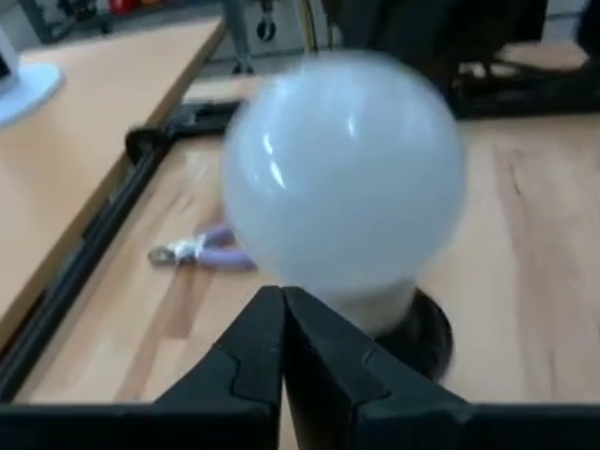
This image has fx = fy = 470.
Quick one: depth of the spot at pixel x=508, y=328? 15.2 inches
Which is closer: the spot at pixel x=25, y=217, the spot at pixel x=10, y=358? The spot at pixel x=10, y=358
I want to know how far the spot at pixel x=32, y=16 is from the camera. 99.4 inches
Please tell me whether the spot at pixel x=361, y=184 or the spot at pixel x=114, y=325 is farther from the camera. The spot at pixel x=114, y=325
